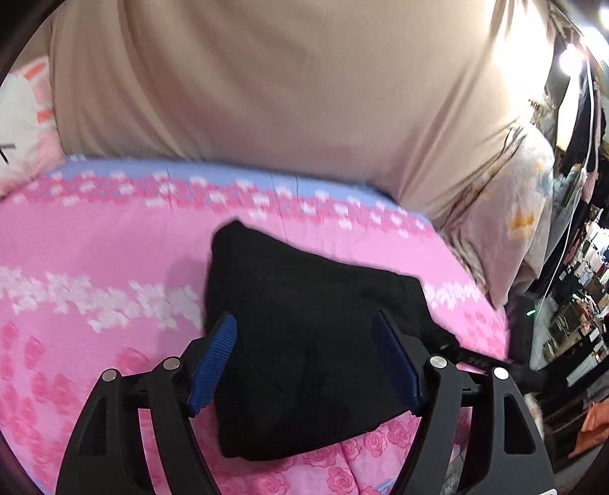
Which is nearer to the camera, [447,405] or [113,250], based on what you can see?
[447,405]

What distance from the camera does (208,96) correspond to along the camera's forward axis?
34.3cm

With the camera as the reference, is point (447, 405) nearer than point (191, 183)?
Yes

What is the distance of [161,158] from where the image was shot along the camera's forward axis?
0.44 meters

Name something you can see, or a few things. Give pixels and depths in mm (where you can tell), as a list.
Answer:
- pants (305, 343)
- bed (114, 259): 259 mm

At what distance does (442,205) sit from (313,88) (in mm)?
565

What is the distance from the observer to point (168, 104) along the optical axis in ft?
1.11

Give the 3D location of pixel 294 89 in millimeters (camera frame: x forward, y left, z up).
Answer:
(365, 20, 310)

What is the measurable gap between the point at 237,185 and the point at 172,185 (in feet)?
0.48

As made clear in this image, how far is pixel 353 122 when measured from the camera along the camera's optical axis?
0.45 metres

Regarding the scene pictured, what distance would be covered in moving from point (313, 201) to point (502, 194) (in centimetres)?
60.1

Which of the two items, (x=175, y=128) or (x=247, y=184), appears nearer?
(x=175, y=128)

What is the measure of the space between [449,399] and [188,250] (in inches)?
13.98

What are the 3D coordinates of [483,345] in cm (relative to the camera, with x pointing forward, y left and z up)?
(37.8, -38.9, -19.9)

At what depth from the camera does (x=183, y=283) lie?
0.28 m

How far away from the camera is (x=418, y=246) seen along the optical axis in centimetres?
57.5

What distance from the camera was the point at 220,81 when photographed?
0.32m

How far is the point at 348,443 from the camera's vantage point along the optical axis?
0.20 metres
